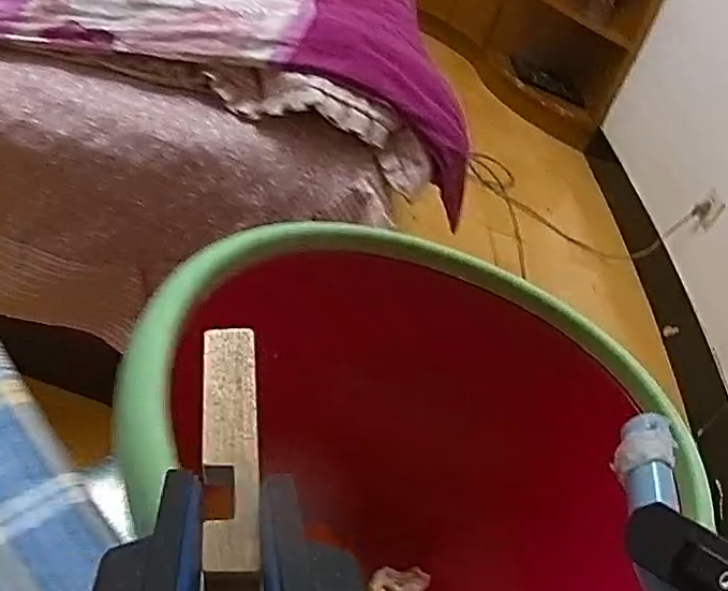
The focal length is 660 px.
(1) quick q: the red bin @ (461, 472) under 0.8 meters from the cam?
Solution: yes
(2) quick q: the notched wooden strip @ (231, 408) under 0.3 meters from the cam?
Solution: yes
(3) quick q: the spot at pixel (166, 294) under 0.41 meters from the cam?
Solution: yes
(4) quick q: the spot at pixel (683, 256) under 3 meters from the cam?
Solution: yes
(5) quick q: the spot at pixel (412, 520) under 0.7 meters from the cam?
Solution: yes
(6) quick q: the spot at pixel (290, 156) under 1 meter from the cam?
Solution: yes
